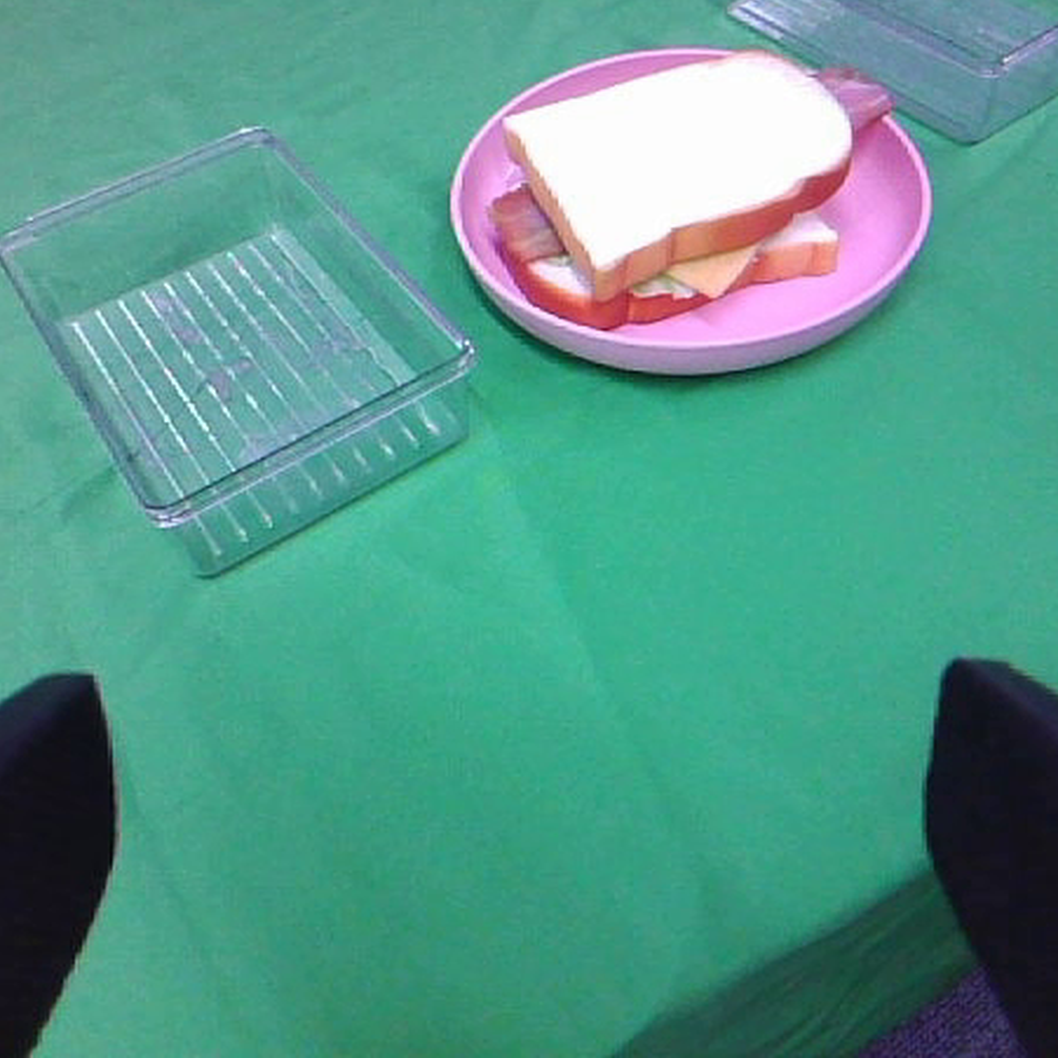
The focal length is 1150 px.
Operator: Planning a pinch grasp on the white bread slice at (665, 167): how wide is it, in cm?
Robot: 14.0 centimetres
